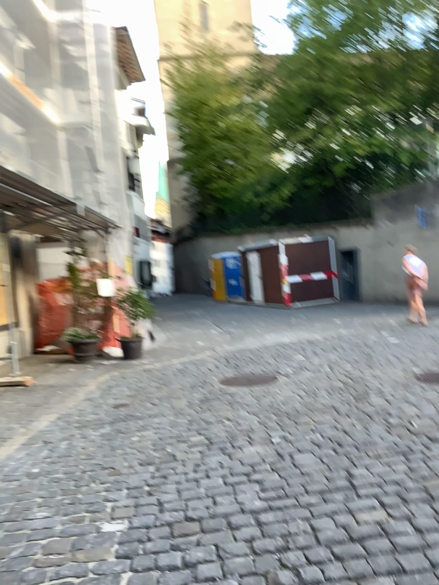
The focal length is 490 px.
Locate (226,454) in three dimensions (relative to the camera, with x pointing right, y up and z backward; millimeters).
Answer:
(56, -1199, -3479)

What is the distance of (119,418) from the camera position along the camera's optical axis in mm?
4559

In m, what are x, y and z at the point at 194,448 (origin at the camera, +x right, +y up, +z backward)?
(-0.18, -1.21, -3.66)

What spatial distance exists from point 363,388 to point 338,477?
199 cm

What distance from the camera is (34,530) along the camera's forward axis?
8.76 feet

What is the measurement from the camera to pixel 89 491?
10.1ft

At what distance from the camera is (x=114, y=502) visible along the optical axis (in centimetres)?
290

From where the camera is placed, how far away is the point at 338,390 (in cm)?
482

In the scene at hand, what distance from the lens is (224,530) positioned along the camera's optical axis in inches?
98.5

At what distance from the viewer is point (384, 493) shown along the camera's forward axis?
2705 millimetres

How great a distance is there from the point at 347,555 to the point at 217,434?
5.98ft

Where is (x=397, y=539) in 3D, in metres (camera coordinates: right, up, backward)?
(0.83, -1.17, -2.27)

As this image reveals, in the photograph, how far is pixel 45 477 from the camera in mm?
3373

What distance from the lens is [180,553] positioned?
2340 mm
